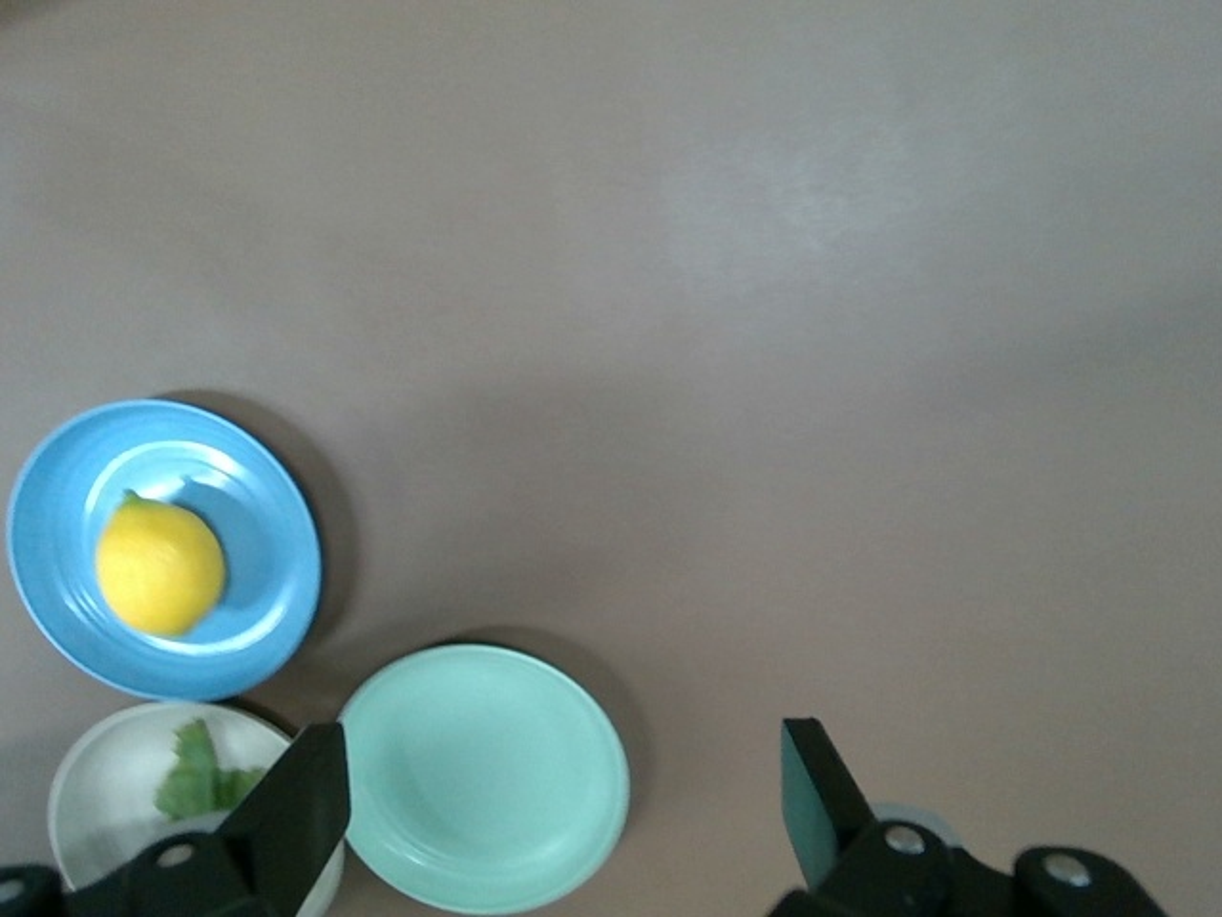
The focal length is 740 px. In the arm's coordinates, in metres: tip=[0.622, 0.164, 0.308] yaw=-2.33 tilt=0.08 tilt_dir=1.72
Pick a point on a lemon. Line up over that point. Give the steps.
Lemon: pixel (159, 562)
Where the gripper would land: (617, 469)
Error right in the image ≈ -0.263 m
Error up in the image ≈ -0.041 m
Image right, in the arm's axes = (cos(yaw), sin(yaw)) = (cos(-2.33), sin(-2.33)) = (-0.688, -0.725)
Image up, in the arm's axes = (-sin(yaw), cos(yaw)) = (0.725, -0.688)
Move = error right × image right + error up × image up = -0.263 × (-0.688, -0.725) + (-0.041) × (0.725, -0.688) = (0.151, 0.219) m
New position = tip + move = (0.622, 0.164) + (0.151, 0.219) = (0.773, 0.383) m
Distance to move = √(0.151² + 0.219²) = 0.266 m
Already lined up (within 0.02 m)? 0.266 ≥ 0.02, so no
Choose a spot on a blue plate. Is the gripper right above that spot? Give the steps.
Blue plate: pixel (163, 449)
Where the gripper would land: (617, 469)
Error right in the image ≈ -0.285 m
Error up in the image ≈ 0.017 m
Image right, in the arm's axes = (cos(yaw), sin(yaw)) = (cos(-2.33), sin(-2.33)) = (-0.688, -0.725)
Image up, in the arm's axes = (-sin(yaw), cos(yaw)) = (0.725, -0.688)
Move = error right × image right + error up × image up = -0.285 × (-0.688, -0.725) + 0.017 × (0.725, -0.688) = (0.208, 0.195) m
New position = tip + move = (0.622, 0.164) + (0.208, 0.195) = (0.830, 0.359) m
Distance to move = √(0.208² + 0.195²) = 0.285 m
Lined up (within 0.02 m)? 0.285 ≥ 0.02, so no
